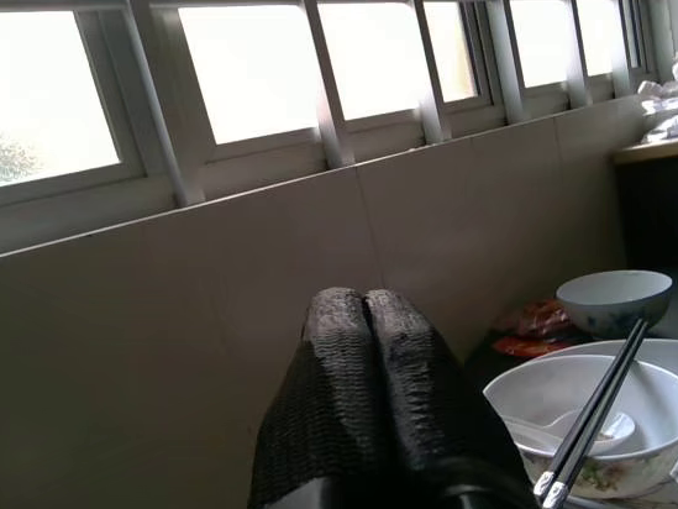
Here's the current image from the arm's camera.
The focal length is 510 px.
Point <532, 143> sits 0.715 m from the camera.
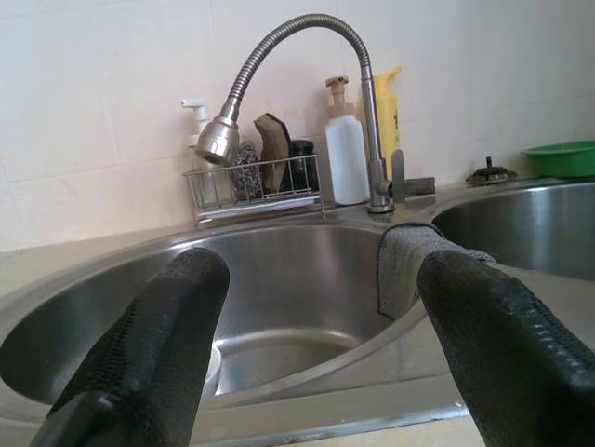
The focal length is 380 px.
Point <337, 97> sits 0.557 m from the camera.
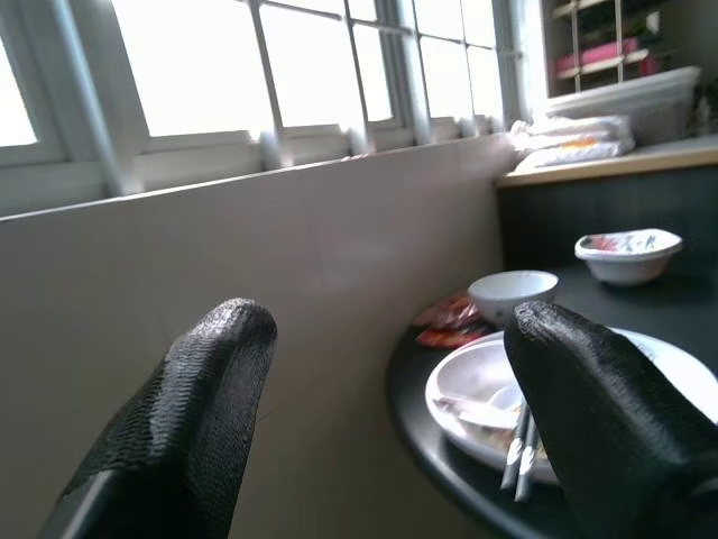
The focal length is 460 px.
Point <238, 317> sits 0.085 m from the camera.
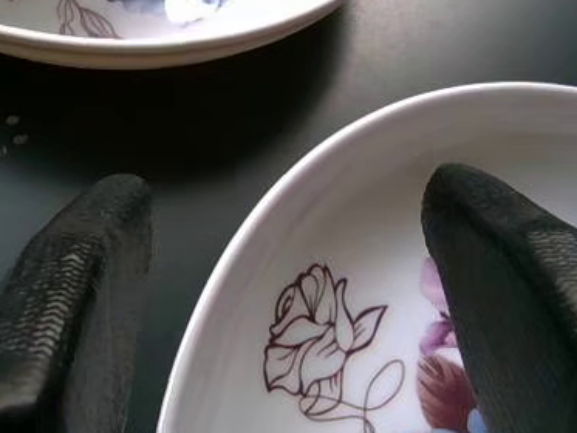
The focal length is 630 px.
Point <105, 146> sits 0.175 m from the camera.
